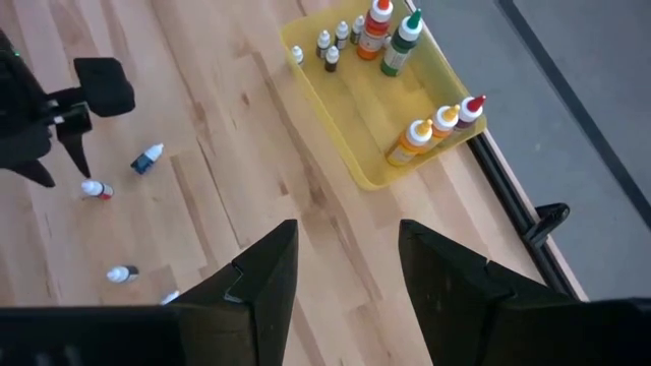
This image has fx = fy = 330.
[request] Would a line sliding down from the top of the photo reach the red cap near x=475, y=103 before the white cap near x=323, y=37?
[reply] No.
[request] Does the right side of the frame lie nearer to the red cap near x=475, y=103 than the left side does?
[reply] Yes.
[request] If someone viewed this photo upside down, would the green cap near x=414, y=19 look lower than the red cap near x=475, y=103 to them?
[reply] Yes.
